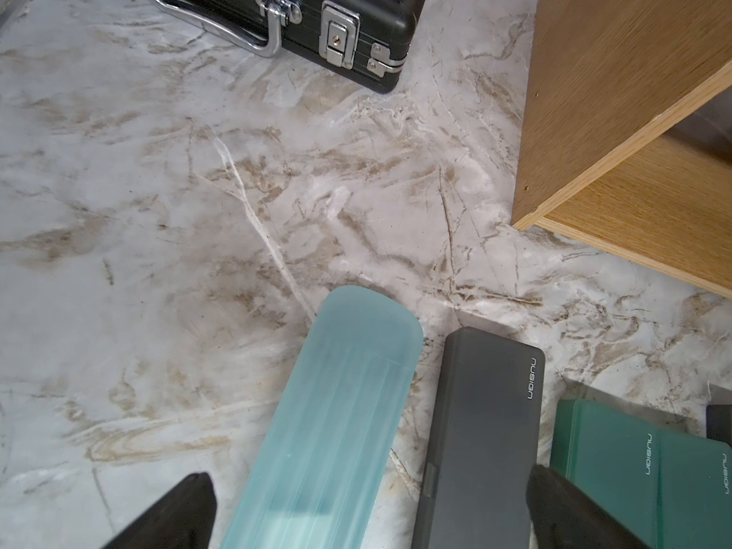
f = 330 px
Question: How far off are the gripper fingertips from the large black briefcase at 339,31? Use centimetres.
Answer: 27.0 cm

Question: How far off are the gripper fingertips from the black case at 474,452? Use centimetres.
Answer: 14.0 cm

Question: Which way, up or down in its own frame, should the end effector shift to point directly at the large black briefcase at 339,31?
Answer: up

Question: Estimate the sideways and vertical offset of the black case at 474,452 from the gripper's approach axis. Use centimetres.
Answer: right: 6.7 cm, down: 8.9 cm

